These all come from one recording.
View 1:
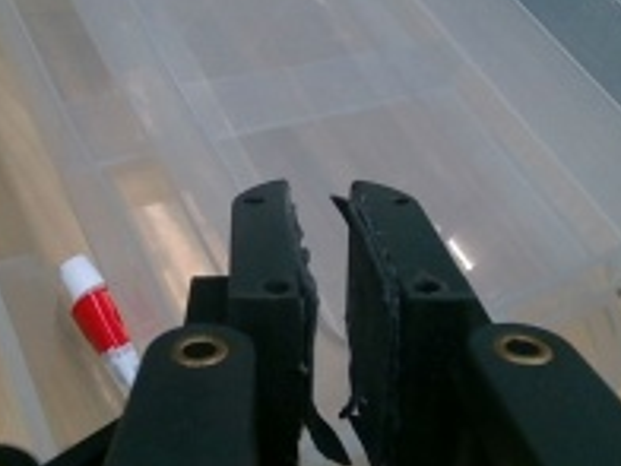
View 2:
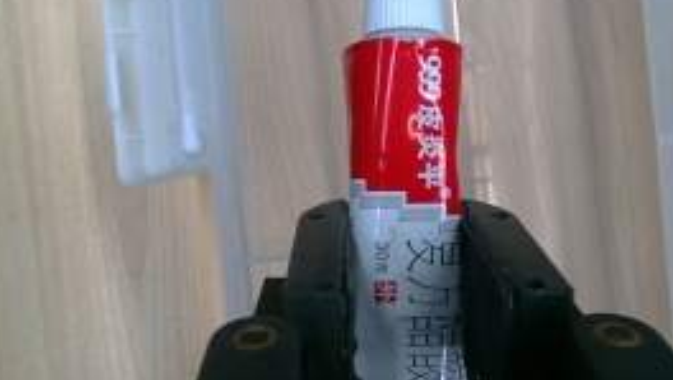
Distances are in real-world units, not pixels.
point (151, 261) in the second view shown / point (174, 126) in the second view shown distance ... 11.0cm
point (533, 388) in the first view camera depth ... 6.8cm
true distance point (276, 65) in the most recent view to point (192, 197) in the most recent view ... 6.8cm
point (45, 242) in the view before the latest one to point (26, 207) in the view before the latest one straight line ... 2.0cm
